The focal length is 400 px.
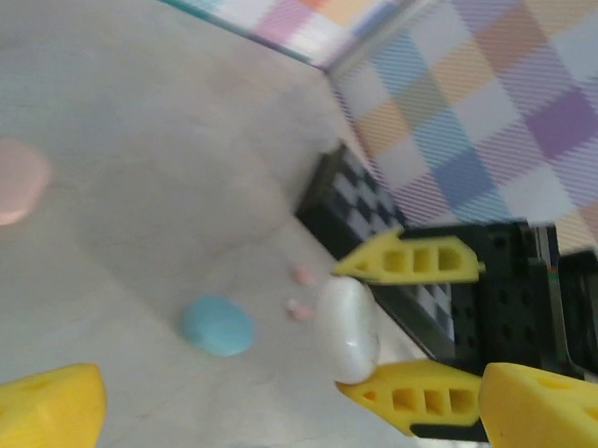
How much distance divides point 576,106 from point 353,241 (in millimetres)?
449

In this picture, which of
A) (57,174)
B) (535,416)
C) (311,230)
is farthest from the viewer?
(311,230)

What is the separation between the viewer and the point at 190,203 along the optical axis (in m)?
0.389

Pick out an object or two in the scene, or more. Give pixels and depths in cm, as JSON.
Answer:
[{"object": "teal oval case", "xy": [216, 326], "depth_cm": 31.5}]

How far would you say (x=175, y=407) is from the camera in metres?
0.286

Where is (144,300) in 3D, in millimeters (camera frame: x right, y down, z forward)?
(-120, 59, 306)

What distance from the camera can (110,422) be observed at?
0.249m

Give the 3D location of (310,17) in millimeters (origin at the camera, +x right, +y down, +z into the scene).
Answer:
(19, -362, 713)

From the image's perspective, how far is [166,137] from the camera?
0.407m

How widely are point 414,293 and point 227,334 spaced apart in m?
0.329

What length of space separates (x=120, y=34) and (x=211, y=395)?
0.378 m

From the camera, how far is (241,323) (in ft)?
1.099

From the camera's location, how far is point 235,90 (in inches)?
21.45

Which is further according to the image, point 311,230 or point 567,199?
point 567,199

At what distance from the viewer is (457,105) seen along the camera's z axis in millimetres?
755

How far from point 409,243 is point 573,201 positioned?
62.1 centimetres

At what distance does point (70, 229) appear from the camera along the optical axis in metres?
0.289

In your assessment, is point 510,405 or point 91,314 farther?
point 91,314
